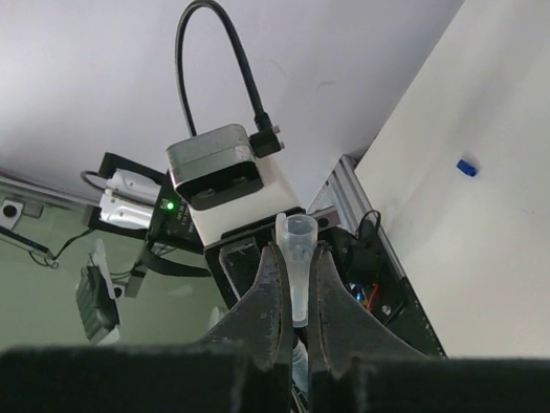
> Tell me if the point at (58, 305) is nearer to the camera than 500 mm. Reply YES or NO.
NO
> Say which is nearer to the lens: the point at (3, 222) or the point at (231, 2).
The point at (231, 2)
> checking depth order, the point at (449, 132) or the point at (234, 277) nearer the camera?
The point at (234, 277)
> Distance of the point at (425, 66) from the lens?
Approx. 781 mm
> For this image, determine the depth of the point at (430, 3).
Approx. 797 mm
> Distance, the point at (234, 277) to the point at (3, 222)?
Approx. 819 mm
